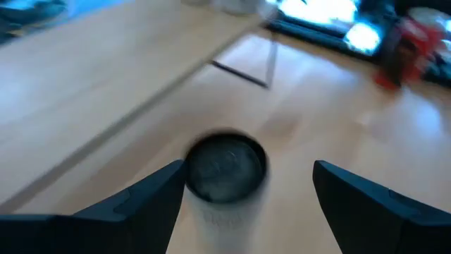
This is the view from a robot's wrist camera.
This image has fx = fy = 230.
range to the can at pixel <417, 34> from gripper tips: 0.40 m
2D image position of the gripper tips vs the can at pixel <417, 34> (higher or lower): lower
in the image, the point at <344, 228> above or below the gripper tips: below
